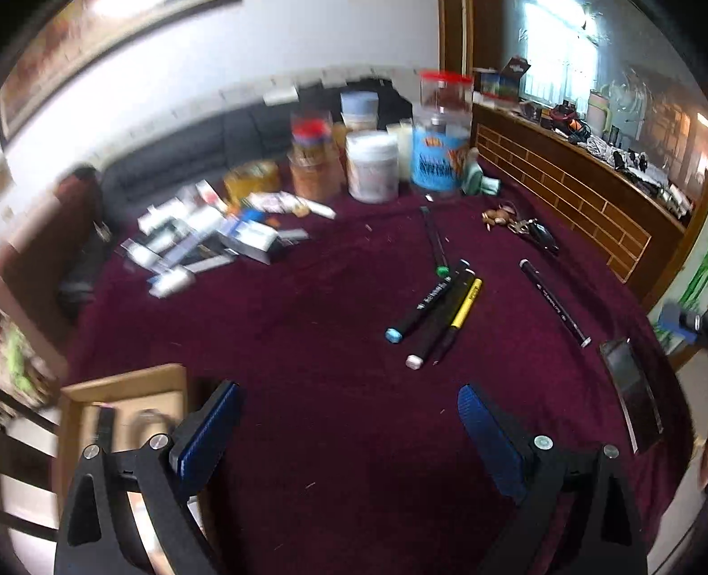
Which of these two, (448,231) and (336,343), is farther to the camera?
(448,231)

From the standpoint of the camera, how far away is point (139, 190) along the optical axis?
1.067 metres

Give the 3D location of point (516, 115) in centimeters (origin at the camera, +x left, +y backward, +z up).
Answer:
(-71.2, -88.5, 77.3)

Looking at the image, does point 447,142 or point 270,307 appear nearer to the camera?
point 270,307

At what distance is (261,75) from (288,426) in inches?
66.76

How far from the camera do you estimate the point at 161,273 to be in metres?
0.347

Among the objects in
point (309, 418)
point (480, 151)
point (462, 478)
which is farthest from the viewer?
point (480, 151)

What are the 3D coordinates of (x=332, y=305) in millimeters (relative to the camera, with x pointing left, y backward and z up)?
(24, -306, -19)

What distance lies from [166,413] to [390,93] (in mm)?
1702

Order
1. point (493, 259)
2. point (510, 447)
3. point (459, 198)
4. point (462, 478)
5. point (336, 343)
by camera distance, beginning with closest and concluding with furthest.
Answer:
point (510, 447) < point (462, 478) < point (336, 343) < point (493, 259) < point (459, 198)

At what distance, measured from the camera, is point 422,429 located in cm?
20.5

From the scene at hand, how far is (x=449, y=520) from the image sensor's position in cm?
14.6

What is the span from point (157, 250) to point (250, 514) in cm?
44.0

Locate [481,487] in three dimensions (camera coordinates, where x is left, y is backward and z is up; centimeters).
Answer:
(-10.5, -16.2, -16.0)

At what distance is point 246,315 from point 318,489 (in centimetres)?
20.4

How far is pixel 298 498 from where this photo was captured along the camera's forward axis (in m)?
0.167

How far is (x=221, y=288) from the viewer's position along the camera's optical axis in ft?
1.099

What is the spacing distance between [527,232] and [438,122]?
22.8 cm

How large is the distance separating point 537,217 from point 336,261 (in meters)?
0.371

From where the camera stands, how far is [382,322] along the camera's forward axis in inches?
11.30

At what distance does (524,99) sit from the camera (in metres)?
0.931

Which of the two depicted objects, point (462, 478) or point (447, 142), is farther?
point (447, 142)

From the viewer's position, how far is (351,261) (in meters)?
0.356
